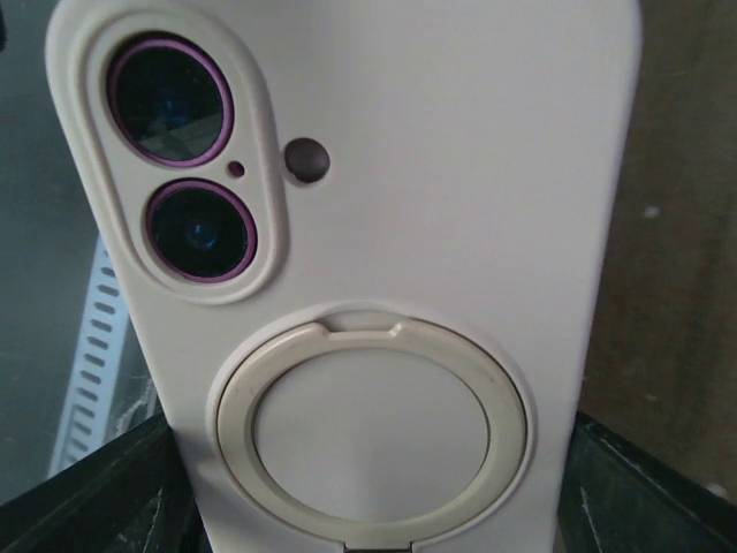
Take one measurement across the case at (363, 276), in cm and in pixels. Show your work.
True size ≈ 7.3 cm
Edge pixels: (118, 276), (599, 276)
Size in pixels = 599 - 118 = 481 px
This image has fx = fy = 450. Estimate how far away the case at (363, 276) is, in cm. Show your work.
Distance = focal length · true size / size in pixels = 450 · 7.3 / 481 = 6.8 cm
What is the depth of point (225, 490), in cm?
8.3
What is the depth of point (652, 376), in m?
0.17
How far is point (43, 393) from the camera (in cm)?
29.0
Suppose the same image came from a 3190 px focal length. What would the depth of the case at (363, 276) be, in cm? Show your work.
Distance = focal length · true size / size in pixels = 3190 · 7.3 / 481 = 48.4 cm
